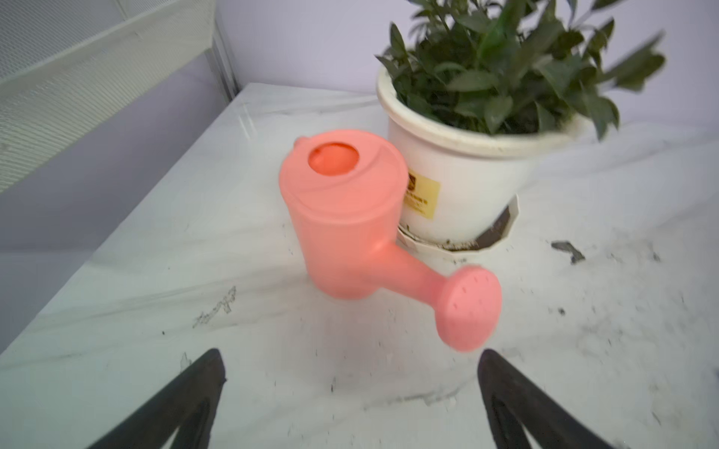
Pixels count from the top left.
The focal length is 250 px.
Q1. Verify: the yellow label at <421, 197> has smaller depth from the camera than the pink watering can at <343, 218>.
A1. no

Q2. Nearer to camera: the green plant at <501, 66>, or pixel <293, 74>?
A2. the green plant at <501, 66>

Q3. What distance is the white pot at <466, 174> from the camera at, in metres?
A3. about 0.194 metres

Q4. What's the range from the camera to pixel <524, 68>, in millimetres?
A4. about 129 millimetres

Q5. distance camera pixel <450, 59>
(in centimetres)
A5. about 17.1 centimetres

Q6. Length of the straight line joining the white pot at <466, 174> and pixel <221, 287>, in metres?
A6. about 0.254 metres

